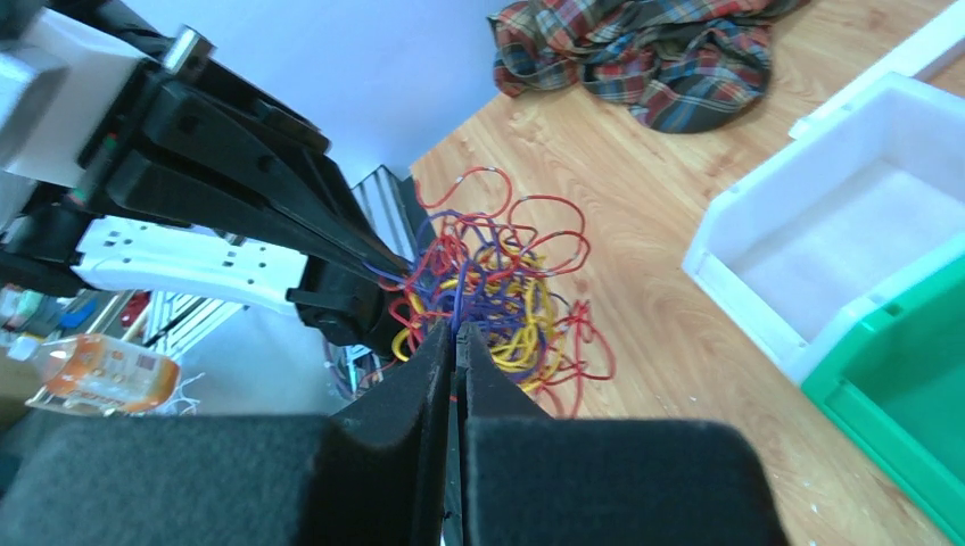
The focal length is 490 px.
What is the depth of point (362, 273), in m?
0.242
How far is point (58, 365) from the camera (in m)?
0.660
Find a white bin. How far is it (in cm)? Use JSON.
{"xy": [835, 226], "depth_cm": 36.8}
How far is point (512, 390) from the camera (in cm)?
9.1
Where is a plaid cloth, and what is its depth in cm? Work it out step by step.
Position in the image: (668, 57)
Edges: (495, 66), (769, 66)
Span in the image = 769 − 495 = 274 px
Actual span ≈ 29.8 cm
Depth = focal length × actual span / span in the image = 490 × 29.8 / 274 = 53.3 cm
